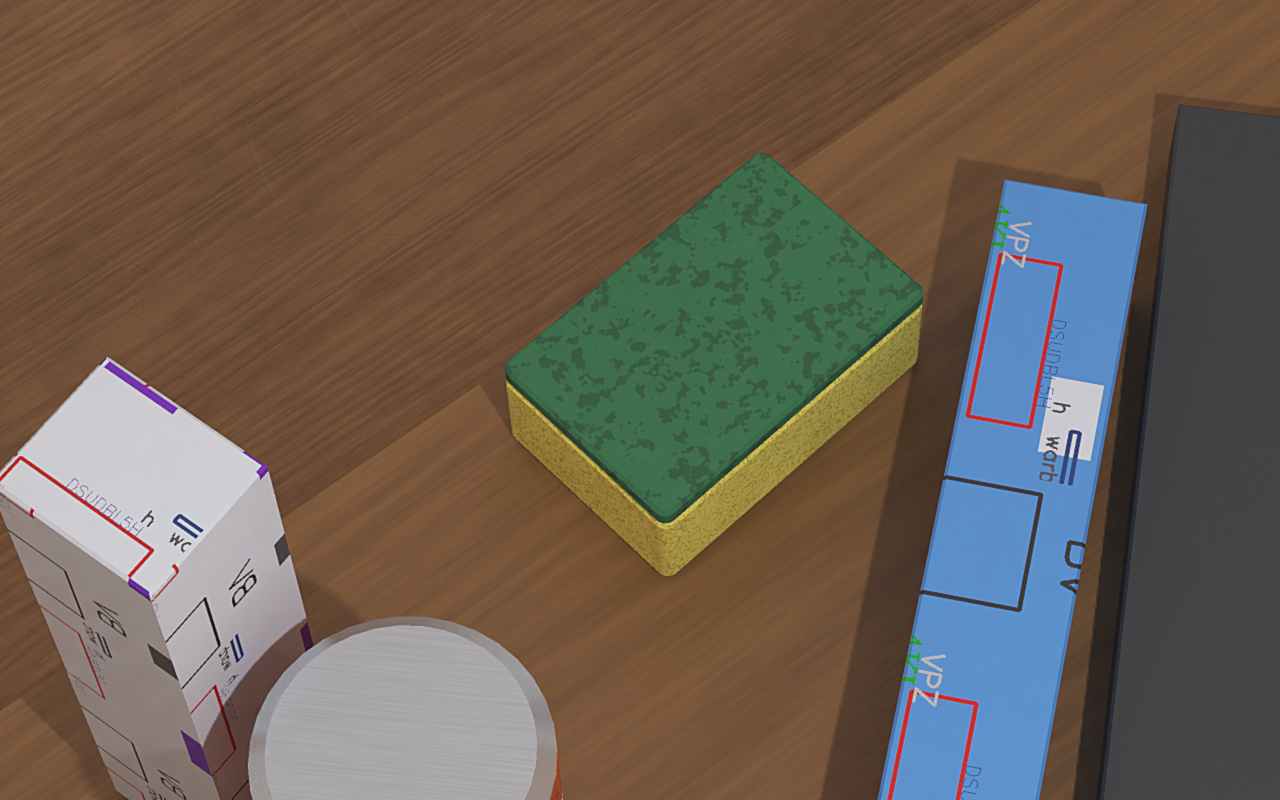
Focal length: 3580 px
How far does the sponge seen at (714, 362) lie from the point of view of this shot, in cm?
89.8 cm

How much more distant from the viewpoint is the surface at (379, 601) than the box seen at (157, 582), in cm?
18.4 cm

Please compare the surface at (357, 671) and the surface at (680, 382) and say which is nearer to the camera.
the surface at (357, 671)

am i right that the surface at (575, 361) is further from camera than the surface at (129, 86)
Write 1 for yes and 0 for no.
0

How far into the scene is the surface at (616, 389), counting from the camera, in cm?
89.5 cm

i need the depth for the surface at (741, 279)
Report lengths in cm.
90.9 cm

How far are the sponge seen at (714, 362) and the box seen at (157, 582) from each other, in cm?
21.3 cm

